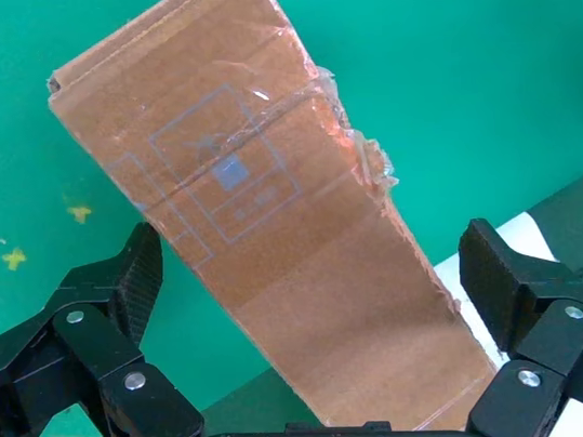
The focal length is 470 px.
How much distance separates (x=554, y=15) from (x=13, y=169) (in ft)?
1.38

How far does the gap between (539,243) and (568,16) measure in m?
0.20

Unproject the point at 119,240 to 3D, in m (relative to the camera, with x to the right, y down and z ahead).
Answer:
(-0.131, 0.017, 0.354)

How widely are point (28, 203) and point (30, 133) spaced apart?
51 mm

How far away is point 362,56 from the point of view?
13.59 inches

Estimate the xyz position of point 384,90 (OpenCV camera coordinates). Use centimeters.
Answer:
(7.0, -9.8, 35.8)

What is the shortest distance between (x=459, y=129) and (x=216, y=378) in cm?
29.9

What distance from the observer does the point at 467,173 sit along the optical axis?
1.323 ft

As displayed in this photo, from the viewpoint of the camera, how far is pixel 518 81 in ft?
1.25

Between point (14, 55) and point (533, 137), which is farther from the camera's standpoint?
point (533, 137)

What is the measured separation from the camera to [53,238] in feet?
1.12

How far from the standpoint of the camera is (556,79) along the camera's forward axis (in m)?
0.39

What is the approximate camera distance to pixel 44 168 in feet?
1.06

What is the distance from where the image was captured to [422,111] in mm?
372

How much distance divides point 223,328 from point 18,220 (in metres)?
0.18

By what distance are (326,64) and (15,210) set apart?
24.6 cm

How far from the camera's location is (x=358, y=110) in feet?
1.18

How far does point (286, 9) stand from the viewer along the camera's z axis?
0.32 metres

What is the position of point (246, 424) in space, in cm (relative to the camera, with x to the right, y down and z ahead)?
(-4.4, 19.8, 45.2)
